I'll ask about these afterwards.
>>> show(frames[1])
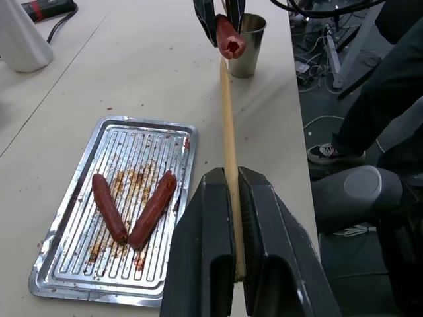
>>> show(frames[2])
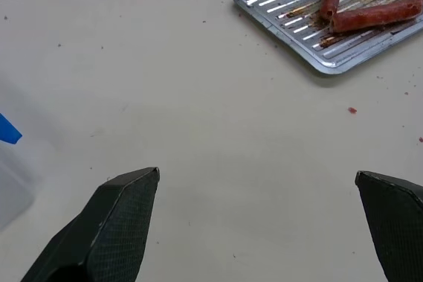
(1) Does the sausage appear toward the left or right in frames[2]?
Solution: right
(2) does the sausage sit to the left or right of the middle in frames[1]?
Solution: left
